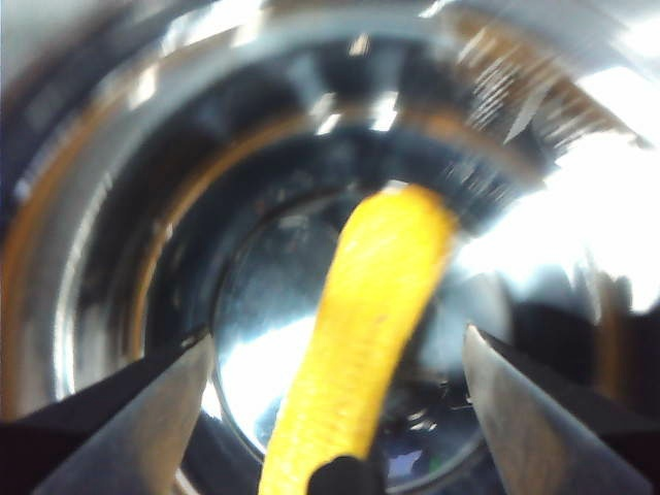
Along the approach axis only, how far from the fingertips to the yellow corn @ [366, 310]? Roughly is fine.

Around 1 in to go.

